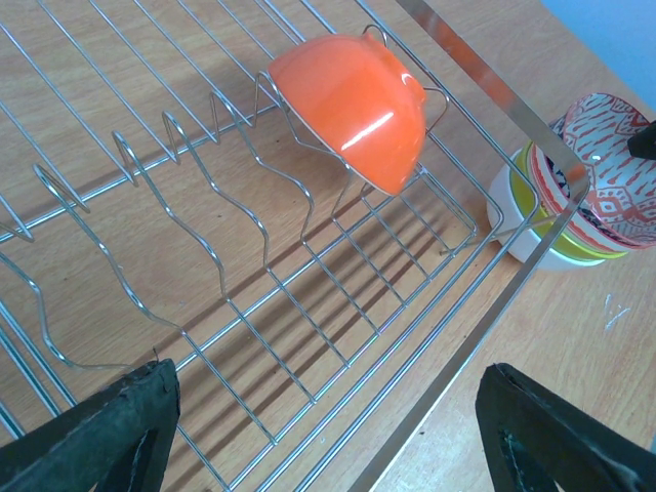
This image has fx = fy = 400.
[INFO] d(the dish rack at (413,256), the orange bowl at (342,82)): 154 mm
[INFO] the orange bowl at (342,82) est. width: 94 mm
